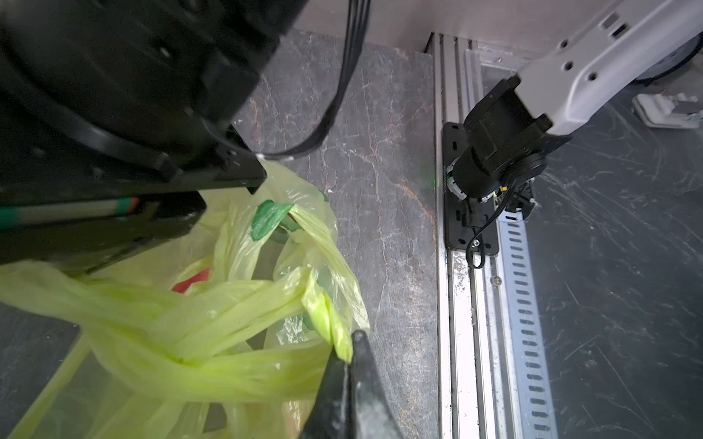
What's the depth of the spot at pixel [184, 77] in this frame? 64 millimeters.
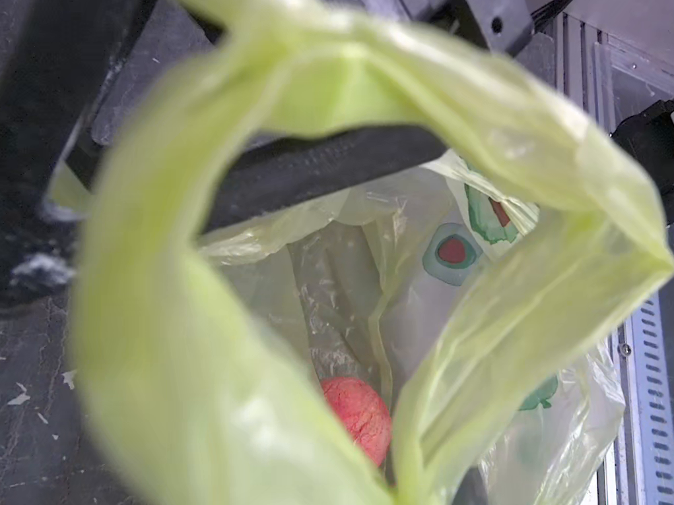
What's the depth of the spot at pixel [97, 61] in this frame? 71 millimeters.
